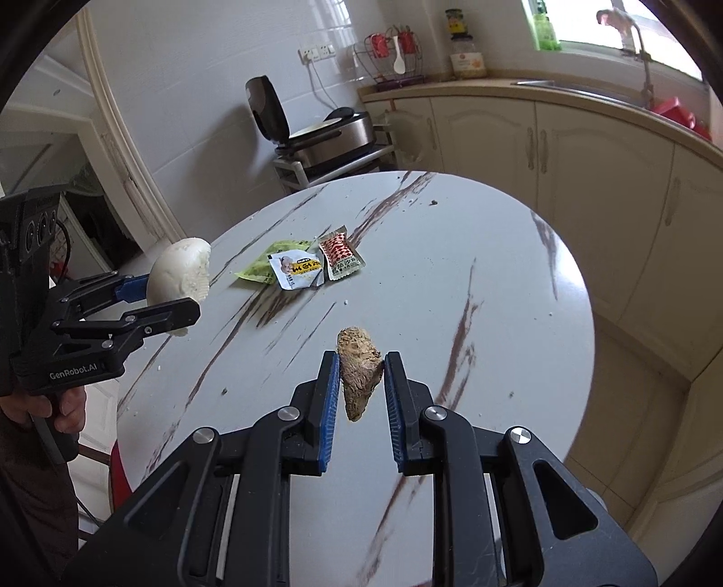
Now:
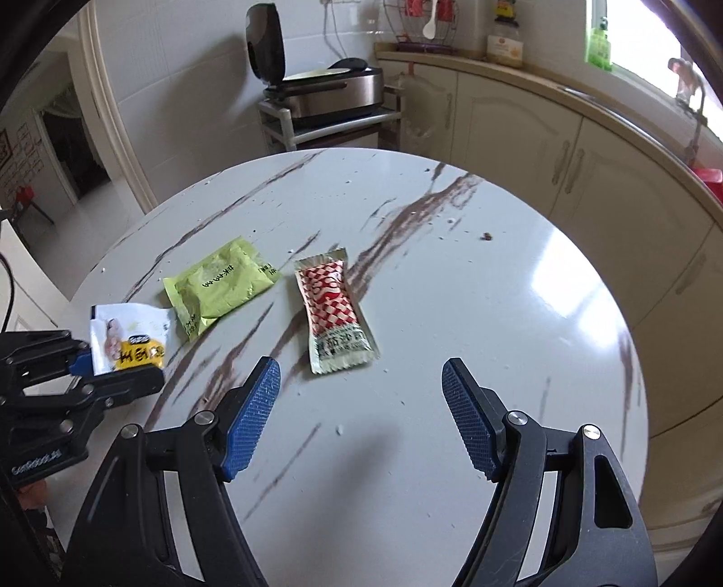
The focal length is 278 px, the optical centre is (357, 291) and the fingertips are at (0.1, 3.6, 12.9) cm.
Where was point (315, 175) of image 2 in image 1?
[325, 198]
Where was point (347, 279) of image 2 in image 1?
[348, 240]
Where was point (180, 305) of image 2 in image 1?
[253, 277]
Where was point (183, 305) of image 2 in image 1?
[255, 276]
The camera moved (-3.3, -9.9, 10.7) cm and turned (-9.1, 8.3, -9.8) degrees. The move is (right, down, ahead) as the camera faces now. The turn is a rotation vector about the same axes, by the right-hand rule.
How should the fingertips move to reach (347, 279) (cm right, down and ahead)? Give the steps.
In image 1: (348, 240)
Lens distortion: small
Without the rotation = (348, 240) rotated by (9.1, -8.3, 9.8) degrees = (319, 187)
Parallax in y = 187 - 279 = -92 px
Pixels from centre = 187 - 291 = -104 px
Depth = (focal length · move down - pixels from centre · move ahead) / parallax = (278 · (-9.9) - (-104) · 10.7) / (-92) = (-2752.2 - (-1112.8)) / (-92) = -1639.4 / (-92) = 17.8 cm
Right of the camera = (x - centre x) · depth / focal length = (347 - 357) · 17.8 / 278 = -0.6 cm
Down from the camera = (y - centre y) · depth / focal length = (279 - 291) · 17.8 / 278 = -0.8 cm
From the fingertips = (right, down, depth) - fingertips = (-0.6, -0.8, 17.8) - (0.1, 3.6, 12.9) = (-0.7, -4.4, 4.9) cm
Is that point where the fingertips would close? no
